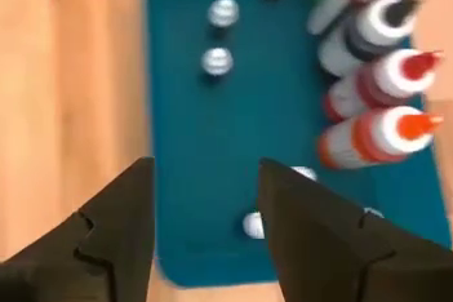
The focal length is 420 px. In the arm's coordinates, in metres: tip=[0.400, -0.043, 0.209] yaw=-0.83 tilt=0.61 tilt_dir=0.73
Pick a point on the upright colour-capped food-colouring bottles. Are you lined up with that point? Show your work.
Upright colour-capped food-colouring bottles: at (372, 79)
Going straight down, the gripper lands at: (177, 196)
Offset right in the picture ≈ 0.121 m
Offset up in the picture ≈ 0.071 m
Picture right, in the arm's axes = (cos(yaw), sin(yaw)) = (cos(-0.83), sin(-0.83)) = (0.675, -0.738)
Picture up, in the arm's axes = (-sin(yaw), cos(yaw)) = (0.738, 0.675)
Move = offset right × picture right + offset up × picture up = 0.121 × (0.675, -0.738) + 0.071 × (0.738, 0.675) = (0.134, -0.041) m
Target = tip + move = (0.400, -0.043) + (0.134, -0.041) = (0.534, -0.084) m
Distance to move = √(0.134² + (-0.041)²) = 0.140 m
Lined up (within 0.02 m)? 0.140 ≥ 0.02, so no
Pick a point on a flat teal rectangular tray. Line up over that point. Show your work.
Flat teal rectangular tray: at (178, 61)
Going straight down, the gripper lands at: (177, 196)
Offset right in the picture ≈ 0.001 m
Offset up in the picture ≈ 0.110 m
Picture right, in the arm's axes = (cos(yaw), sin(yaw)) = (cos(-0.83), sin(-0.83)) = (0.675, -0.738)
Picture up, in the arm's axes = (-sin(yaw), cos(yaw)) = (0.738, 0.675)
Move = offset right × picture right + offset up × picture up = 0.001 × (0.675, -0.738) + 0.110 × (0.738, 0.675) = (0.082, 0.074) m
Target = tip + move = (0.400, -0.043) + (0.082, 0.074) = (0.482, 0.031) m
Distance to move = √(0.082² + 0.074²) = 0.110 m
Already lined up (within 0.02 m)? 0.110 ≥ 0.02, so no
